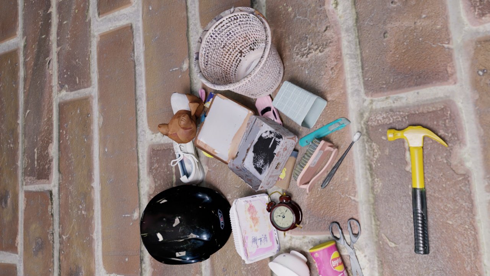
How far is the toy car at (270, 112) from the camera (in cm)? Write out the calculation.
Edge pixels: (267, 95), (282, 125)
Real size across the line of sight ≈ 9.9 cm
Apparent size = √((282 − 267)² + (125 − 95)²) = 34 px
Focal length ≈ 350 px
Depth = focal length × real size ÷ apparent size = 350 × 9.9 ÷ 34 = 101.9 cm
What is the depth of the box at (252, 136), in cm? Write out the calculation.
Edge pixels: (202, 123), (284, 167)
Real size across the line of sight ≈ 26.0 cm
Apparent size = √((284 − 202)² + (167 − 123)²) = 93 px
Depth = focal length × real size ÷ apparent size = 350 × 26.0 ÷ 93 = 97.8 cm
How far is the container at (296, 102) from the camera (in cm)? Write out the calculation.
Edge pixels: (277, 92), (319, 116)
Real size across the line of sight ≈ 13.2 cm
Apparent size = √((319 − 277)² + (116 − 92)²) = 48 px
Depth = focal length × real size ÷ apparent size = 350 × 13.2 ÷ 48 = 96.2 cm
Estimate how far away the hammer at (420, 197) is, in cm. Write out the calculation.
Edge pixels: (398, 130), (427, 254)
Real size across the line of sight ≈ 30.2 cm
Apparent size = √((427 − 398)² + (254 − 130)²) = 127 px
Depth = focal length × real size ÷ apparent size = 350 × 30.2 ÷ 127 = 83.2 cm
